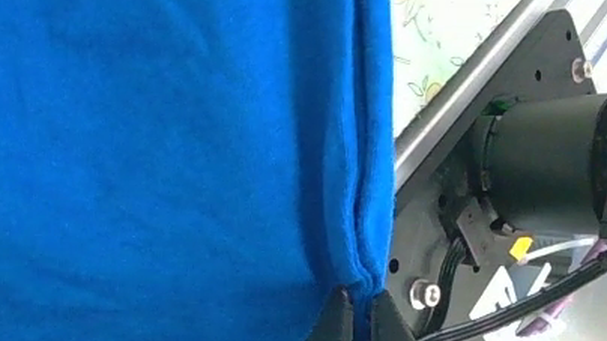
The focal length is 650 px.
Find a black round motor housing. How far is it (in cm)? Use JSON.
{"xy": [552, 143], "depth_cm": 27.3}
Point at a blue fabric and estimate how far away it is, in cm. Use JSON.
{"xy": [65, 190], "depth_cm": 14.6}
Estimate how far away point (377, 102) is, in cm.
15.2
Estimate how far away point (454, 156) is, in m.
0.293
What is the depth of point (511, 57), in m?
0.329
